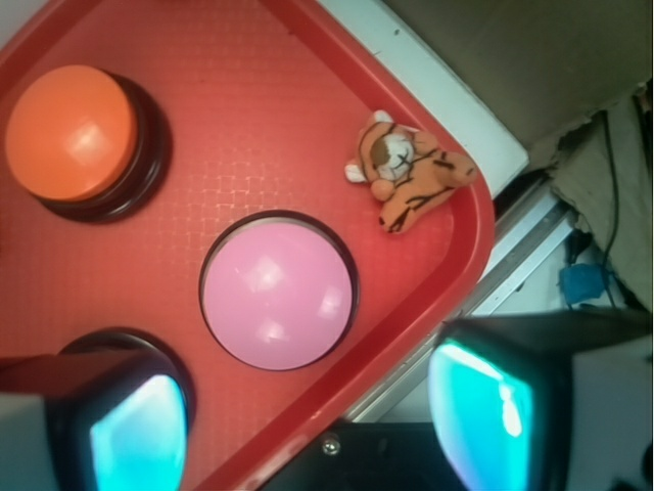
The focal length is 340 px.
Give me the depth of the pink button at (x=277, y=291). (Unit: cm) Approx. 16.0 cm
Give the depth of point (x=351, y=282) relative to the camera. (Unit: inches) Approx. 6.5 in
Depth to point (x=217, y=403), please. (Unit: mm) Approx. 192 mm
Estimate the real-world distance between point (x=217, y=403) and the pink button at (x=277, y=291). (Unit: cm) Approx. 8.6 cm
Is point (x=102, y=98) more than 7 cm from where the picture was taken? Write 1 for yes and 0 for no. 1
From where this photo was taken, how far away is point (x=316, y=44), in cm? Approx. 19.5 cm
